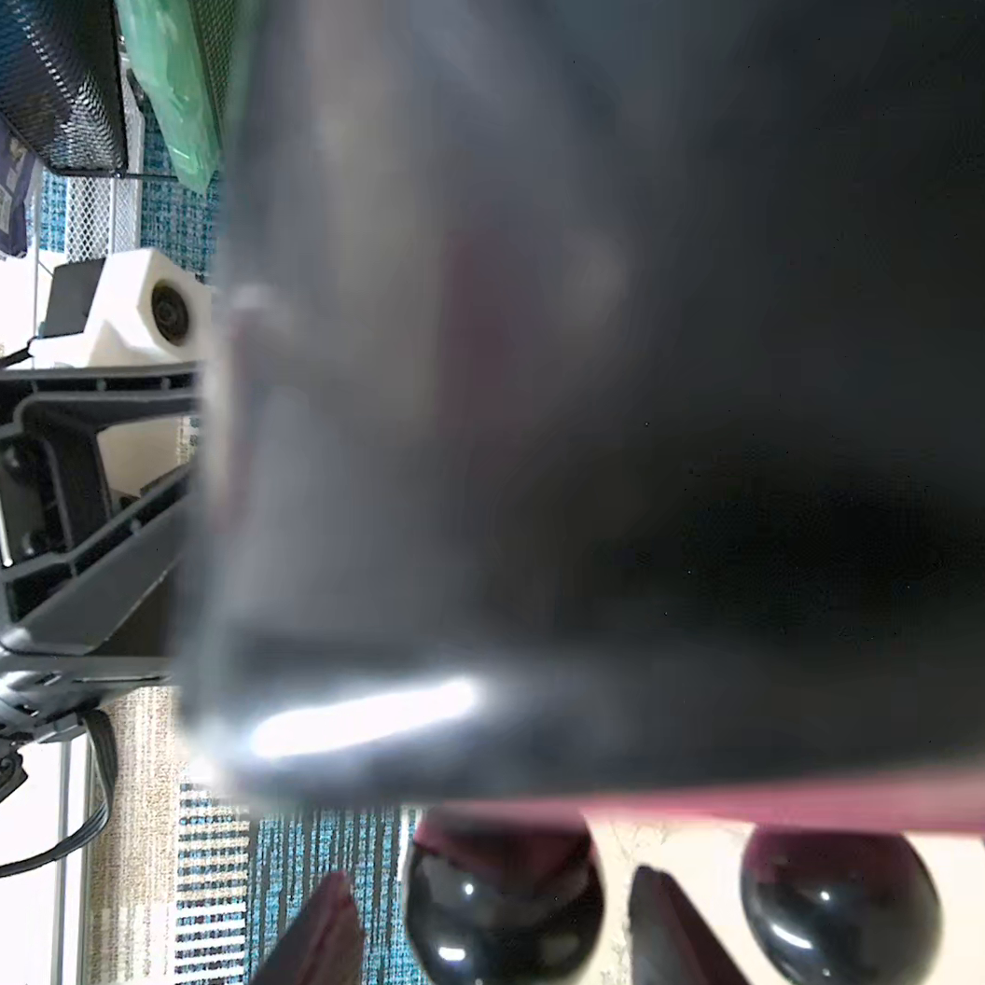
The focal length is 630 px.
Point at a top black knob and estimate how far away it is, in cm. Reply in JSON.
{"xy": [505, 929], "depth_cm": 8.5}
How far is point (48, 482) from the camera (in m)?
0.152
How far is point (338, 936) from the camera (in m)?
0.085
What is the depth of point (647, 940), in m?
0.087
